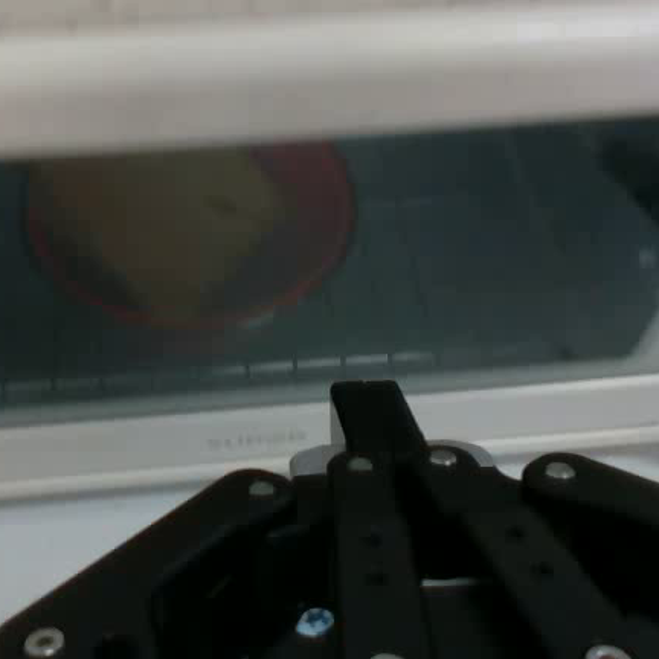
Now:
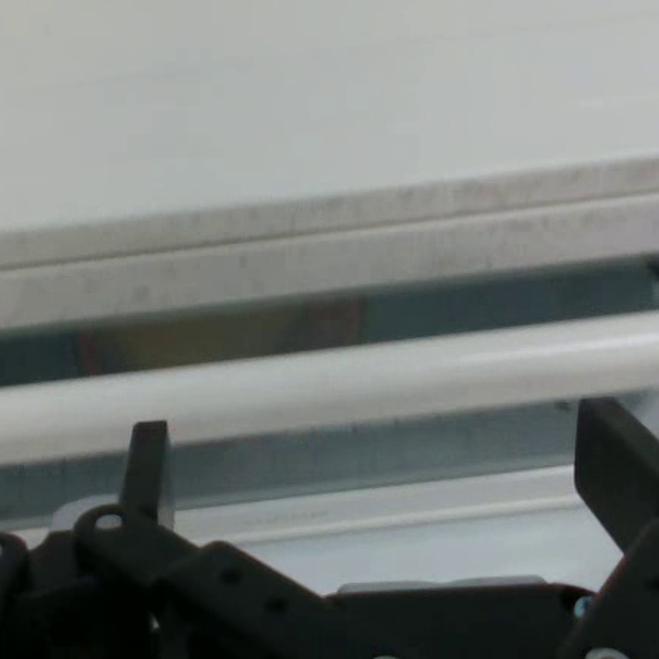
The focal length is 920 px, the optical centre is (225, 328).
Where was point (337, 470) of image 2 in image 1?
[320, 372]
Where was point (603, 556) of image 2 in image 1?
hidden
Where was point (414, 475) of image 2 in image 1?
[407, 382]
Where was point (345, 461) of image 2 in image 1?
[329, 360]
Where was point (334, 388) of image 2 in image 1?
[343, 57]
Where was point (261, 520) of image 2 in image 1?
[230, 439]
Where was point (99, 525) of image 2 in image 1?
on the gripper
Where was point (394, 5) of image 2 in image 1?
out of view
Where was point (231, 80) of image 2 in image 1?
out of view
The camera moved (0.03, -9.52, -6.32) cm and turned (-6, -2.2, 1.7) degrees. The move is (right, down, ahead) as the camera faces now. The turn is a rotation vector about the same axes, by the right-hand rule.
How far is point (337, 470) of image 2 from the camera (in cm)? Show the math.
Same point in image 1: (320, 372)
Lens distortion: small
With the camera's turn undone = (320, 372) rotated by (6, 2.2, -1.7) degrees = (356, 272)
Shift in y = 272 - 470 = -198 px
Pixels from centre = 272 - 328 = -56 px
Depth = (focal length * move down - pixels from centre * move ahead) / shift = (920 * (-9.52) - (-56) * (-6.32)) / (-198) = (-8758.4 - 353.92) / (-198) = -9112.32 / (-198) = 46.0 cm
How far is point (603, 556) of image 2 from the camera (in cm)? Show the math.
Same point in image 1: hidden, so can't triangulate
Estimated depth ≈ 51.8 cm
